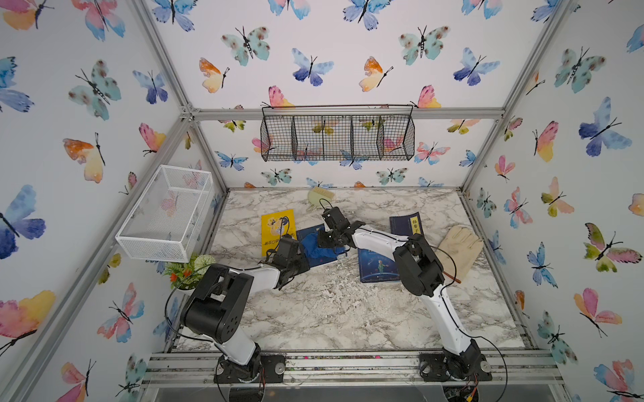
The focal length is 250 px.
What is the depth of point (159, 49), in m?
0.78
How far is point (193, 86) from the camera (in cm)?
89.0
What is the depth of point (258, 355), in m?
0.67
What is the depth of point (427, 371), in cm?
74.3
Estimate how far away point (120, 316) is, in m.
0.68
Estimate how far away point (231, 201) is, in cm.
118.8
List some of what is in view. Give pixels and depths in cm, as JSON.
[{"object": "dark blue Chinese book", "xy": [300, 235], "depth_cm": 105.0}, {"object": "aluminium base rail", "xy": [528, 366], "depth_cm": 76.7}]
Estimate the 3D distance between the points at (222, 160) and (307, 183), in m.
0.40
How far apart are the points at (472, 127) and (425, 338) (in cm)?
82.5
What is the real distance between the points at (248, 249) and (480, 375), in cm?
88.7
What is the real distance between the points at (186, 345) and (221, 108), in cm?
83.3
